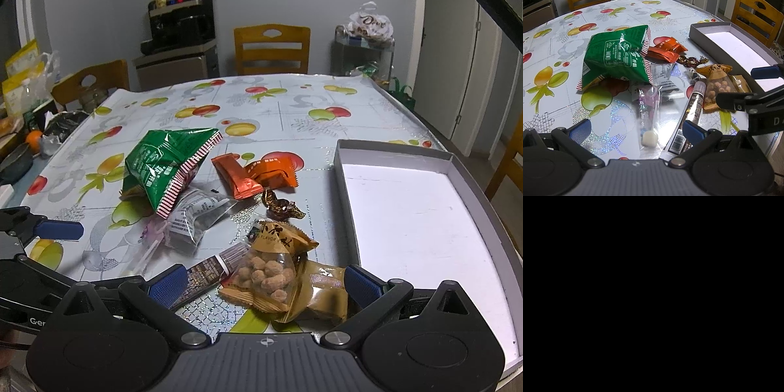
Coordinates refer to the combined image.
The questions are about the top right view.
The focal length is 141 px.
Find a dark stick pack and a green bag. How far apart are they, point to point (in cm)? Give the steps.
Dark stick pack: at (692, 114), depth ≈ 17.9 cm
Green bag: at (618, 56), depth ≈ 18.7 cm
Difference across the image ≈ 12.7 cm
Depth difference = 18.7 - 17.9 = 0.8 cm
Distance = √(difference across the image² + depth difference²) = √(12.7² + 0.8²) = 12.7 cm
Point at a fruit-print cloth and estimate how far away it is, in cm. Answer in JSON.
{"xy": [557, 54], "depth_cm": 32.3}
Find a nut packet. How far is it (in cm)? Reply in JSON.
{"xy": [716, 83], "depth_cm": 19.5}
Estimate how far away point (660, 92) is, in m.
0.20
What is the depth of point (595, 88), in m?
0.24
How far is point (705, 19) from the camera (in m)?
0.44
